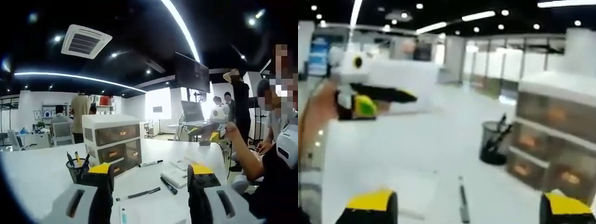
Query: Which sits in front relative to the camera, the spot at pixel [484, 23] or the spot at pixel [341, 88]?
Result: spot at pixel [341, 88]
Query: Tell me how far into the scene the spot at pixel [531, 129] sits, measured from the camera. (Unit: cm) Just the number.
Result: 37
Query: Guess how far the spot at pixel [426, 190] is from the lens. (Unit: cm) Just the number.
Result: 35
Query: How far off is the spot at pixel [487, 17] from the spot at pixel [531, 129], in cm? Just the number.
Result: 496
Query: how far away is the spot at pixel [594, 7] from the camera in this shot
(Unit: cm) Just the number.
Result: 296
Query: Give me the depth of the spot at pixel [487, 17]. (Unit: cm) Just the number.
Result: 461
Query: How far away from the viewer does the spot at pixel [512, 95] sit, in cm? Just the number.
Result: 476
